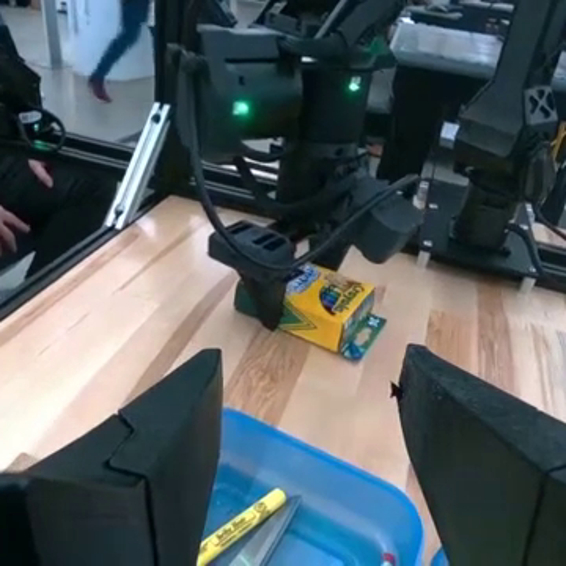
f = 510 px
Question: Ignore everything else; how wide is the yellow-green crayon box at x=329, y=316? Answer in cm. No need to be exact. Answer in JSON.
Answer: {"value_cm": 6}

